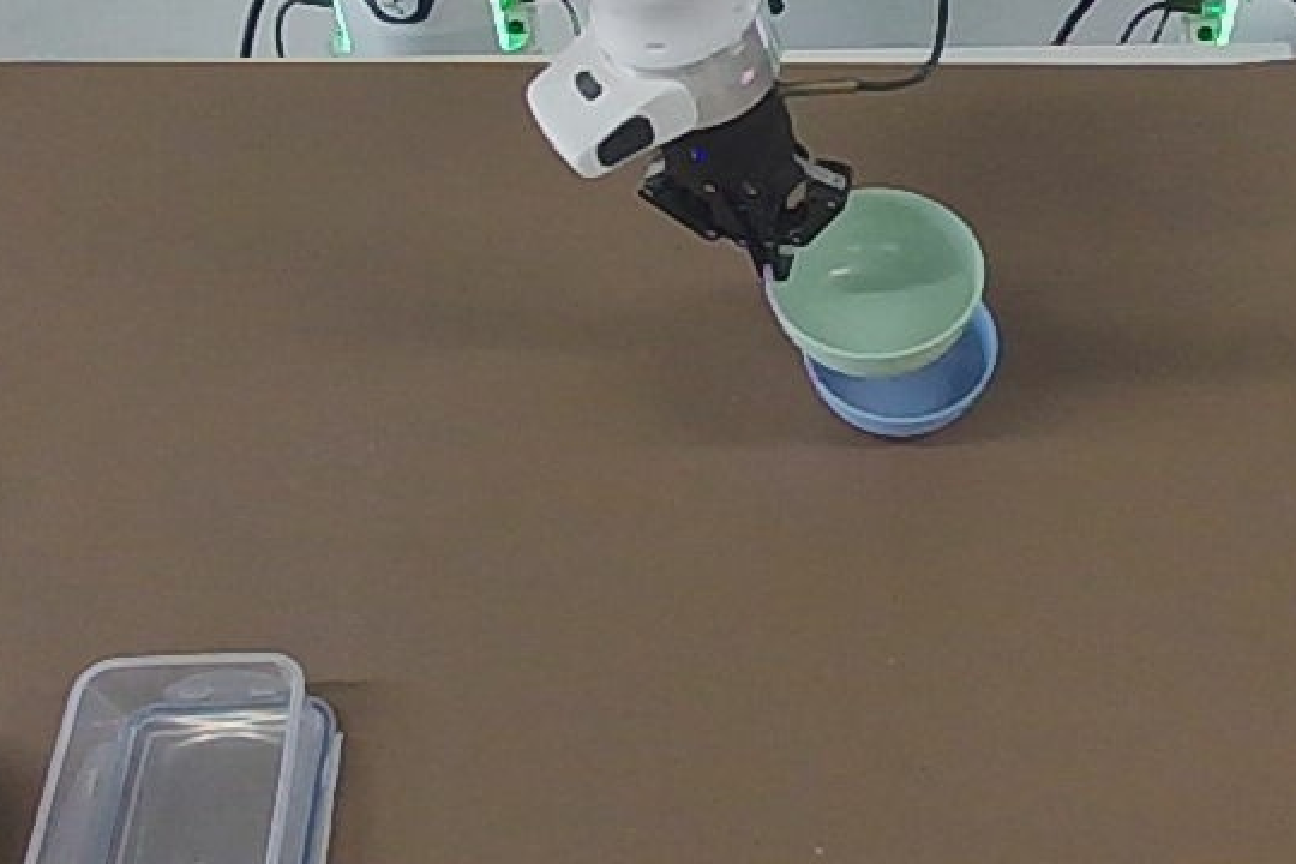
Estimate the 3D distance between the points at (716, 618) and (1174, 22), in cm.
80.5
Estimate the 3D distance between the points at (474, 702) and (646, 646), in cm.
11.1
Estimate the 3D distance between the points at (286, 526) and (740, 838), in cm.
37.5
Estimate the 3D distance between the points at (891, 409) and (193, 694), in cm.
48.4
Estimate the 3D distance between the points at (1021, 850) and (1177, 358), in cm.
38.1
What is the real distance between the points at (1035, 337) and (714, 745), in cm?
37.9
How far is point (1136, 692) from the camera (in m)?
0.93
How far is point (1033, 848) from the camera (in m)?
0.87
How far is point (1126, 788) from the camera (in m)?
0.89
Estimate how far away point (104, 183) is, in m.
1.15
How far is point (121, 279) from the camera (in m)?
1.10
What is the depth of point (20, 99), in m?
1.21
